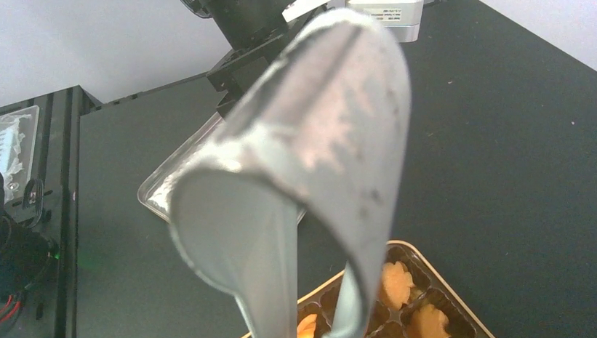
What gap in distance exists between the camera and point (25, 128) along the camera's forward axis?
0.451 meters

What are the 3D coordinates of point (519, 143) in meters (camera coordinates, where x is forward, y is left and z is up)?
(0.379, -0.268, 0.031)

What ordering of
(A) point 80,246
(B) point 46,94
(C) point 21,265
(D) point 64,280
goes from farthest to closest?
(B) point 46,94 → (A) point 80,246 → (D) point 64,280 → (C) point 21,265

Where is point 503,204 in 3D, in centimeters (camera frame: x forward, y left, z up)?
(33.4, -21.9, -3.8)

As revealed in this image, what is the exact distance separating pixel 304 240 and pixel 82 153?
0.328 m

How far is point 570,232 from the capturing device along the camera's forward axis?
1.021 ft

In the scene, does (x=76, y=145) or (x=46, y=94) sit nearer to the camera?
(x=76, y=145)

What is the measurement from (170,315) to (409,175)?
289 mm

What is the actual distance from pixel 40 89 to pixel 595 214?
2.472 feet

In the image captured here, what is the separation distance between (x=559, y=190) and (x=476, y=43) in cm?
27.9

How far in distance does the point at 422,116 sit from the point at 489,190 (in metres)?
0.126

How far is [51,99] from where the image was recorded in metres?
0.490

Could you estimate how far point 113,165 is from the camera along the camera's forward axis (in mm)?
406

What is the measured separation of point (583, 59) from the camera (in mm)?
474

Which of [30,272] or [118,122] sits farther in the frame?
[118,122]

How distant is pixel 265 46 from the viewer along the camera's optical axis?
0.175 m

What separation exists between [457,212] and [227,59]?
0.916 ft

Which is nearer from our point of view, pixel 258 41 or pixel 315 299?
pixel 258 41

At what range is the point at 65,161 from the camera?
1.360ft

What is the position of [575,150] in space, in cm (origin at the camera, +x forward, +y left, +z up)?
(36.8, -32.6, 2.2)

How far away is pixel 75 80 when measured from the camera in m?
0.500

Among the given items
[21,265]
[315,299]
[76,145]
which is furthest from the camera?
[76,145]

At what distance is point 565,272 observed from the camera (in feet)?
0.951
